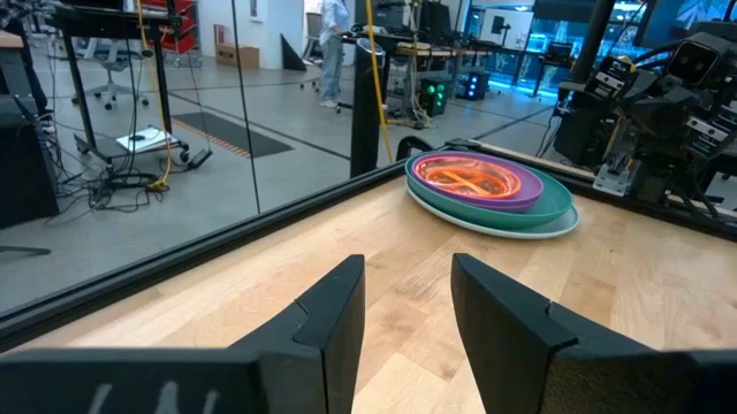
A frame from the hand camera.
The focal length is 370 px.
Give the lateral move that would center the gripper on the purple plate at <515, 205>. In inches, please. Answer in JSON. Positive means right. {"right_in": 7.1}
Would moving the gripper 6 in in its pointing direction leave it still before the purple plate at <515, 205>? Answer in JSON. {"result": true}
